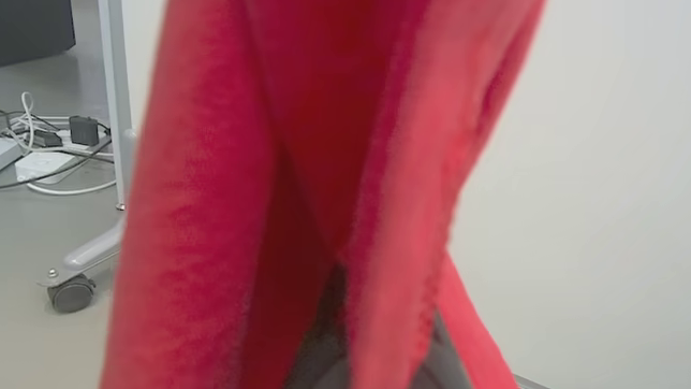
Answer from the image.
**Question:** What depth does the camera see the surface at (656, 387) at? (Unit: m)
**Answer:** 0.602 m

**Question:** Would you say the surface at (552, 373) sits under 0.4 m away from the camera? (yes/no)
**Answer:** no

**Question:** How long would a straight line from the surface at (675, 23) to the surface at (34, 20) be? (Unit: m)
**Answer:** 1.962 m

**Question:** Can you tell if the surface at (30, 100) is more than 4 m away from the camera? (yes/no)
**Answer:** no

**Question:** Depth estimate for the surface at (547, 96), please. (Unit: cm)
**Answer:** 55.0 cm

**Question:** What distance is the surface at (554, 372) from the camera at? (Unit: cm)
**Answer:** 66.2 cm

